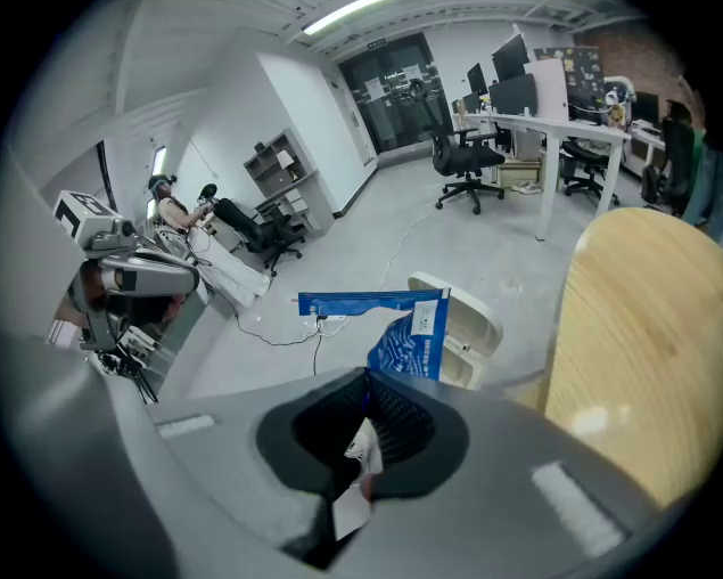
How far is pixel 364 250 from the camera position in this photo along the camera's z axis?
1.500 metres

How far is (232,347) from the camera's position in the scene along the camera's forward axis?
1.404 metres

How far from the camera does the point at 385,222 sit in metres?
1.679

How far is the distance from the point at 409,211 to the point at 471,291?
1158 millimetres

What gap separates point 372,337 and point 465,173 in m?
1.631

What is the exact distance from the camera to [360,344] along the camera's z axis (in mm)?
939

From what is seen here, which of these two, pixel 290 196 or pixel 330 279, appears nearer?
pixel 330 279

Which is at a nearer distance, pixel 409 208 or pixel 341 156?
pixel 409 208

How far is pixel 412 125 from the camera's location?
8.856 ft

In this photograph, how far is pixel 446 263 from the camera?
104.1 centimetres

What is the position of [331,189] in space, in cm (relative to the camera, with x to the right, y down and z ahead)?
(-39.1, -129.6, 203.0)

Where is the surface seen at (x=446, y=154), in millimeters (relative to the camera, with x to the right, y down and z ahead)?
(660, -1048, 1035)

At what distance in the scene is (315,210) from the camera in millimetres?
1933

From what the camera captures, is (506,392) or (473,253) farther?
(473,253)

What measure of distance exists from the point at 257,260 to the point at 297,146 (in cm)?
163.7

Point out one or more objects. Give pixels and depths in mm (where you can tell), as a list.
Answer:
- blue wrapper (409, 341): 124 mm
- white trash bin (475, 328)
- round wooden table (647, 341)

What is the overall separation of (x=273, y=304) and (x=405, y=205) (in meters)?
1.731

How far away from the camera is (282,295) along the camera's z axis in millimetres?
1573
